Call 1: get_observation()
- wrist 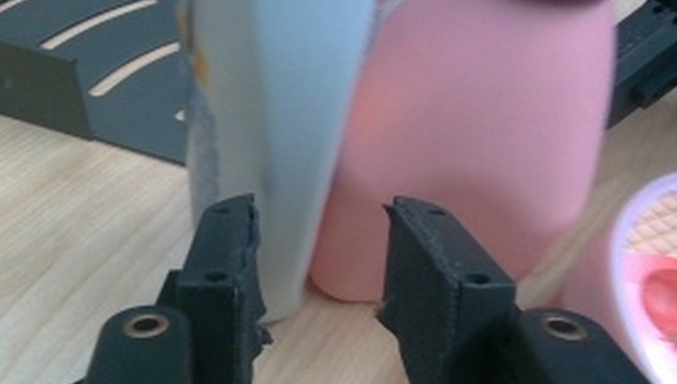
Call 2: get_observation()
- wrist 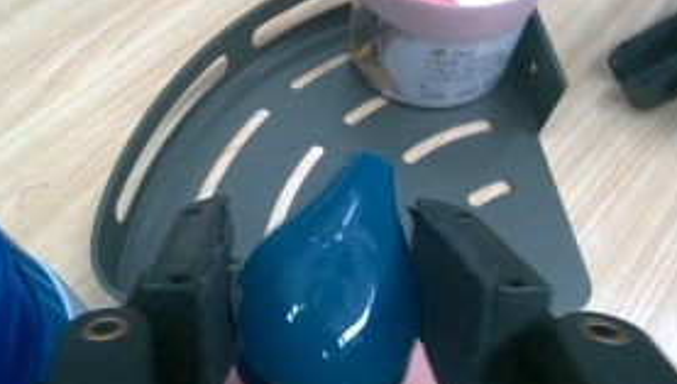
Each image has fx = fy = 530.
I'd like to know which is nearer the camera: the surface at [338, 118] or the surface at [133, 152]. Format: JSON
{"answer": "surface at [133, 152]"}
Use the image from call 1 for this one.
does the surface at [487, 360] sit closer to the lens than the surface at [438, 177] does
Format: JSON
{"answer": true}
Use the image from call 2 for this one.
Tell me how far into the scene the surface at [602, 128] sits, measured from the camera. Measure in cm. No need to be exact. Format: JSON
{"answer_cm": 31}
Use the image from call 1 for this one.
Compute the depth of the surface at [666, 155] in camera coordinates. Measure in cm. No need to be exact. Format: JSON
{"answer_cm": 27}
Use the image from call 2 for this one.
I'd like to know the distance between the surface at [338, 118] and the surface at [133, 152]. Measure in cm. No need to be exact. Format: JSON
{"answer_cm": 12}
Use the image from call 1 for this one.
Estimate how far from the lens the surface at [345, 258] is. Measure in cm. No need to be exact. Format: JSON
{"answer_cm": 17}
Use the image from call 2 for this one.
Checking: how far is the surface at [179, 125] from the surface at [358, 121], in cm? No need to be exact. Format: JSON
{"answer_cm": 10}
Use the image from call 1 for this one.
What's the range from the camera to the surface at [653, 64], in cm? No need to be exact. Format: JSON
{"answer_cm": 17}
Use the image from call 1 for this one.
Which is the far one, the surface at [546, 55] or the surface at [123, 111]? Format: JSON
{"answer": "surface at [123, 111]"}
